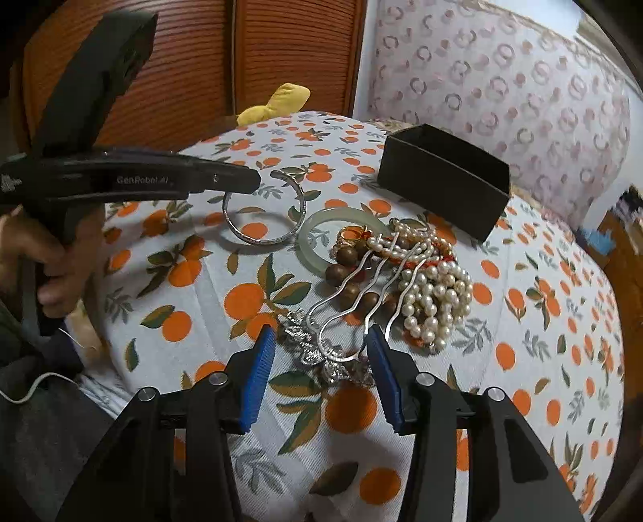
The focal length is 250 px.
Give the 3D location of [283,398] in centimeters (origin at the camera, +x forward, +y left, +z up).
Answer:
(11.2, 1.8, -6.5)

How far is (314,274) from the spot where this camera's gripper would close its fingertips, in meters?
0.050

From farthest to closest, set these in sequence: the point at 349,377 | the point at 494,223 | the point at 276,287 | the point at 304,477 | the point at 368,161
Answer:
the point at 368,161 > the point at 494,223 > the point at 276,287 > the point at 349,377 > the point at 304,477

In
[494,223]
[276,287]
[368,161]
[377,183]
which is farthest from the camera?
[368,161]

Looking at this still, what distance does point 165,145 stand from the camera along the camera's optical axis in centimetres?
62.0

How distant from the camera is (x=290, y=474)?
87 millimetres

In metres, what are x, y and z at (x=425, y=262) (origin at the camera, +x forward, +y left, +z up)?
(0.147, -0.067, 0.006)

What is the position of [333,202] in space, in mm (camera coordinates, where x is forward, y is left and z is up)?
(220, -12, 62)

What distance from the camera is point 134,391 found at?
99 millimetres

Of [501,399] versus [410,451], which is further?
[410,451]

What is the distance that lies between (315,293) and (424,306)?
0.068m

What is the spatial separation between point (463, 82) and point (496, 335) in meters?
2.135

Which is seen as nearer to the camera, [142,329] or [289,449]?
[289,449]

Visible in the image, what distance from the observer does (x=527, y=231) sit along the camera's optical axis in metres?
0.231

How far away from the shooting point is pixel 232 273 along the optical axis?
0.160 m

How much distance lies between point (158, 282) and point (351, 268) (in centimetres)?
13.6

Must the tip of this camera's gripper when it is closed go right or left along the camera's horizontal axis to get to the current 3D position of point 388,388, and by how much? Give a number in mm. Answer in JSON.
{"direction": "right", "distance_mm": 23}

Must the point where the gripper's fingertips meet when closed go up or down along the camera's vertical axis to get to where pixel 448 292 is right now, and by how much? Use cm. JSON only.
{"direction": "up", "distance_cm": 2.4}

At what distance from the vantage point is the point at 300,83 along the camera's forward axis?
0.846 metres

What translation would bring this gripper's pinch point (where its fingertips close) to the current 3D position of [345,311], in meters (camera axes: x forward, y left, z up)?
(0.016, -0.014, 0.012)

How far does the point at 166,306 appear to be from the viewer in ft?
0.455

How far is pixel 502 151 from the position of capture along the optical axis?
1403 mm

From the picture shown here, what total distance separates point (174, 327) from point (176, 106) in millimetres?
802

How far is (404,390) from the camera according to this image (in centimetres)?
7.3

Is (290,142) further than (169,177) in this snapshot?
Yes

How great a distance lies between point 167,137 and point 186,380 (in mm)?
824

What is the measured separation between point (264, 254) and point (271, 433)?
4.63 inches
